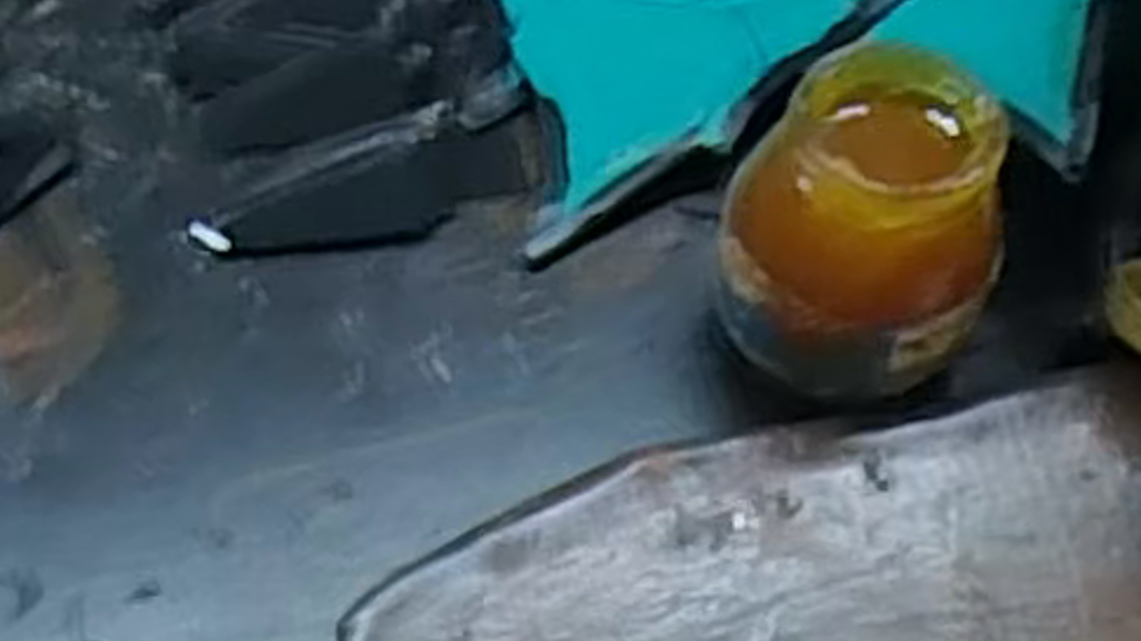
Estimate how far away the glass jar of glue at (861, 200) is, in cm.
43.2
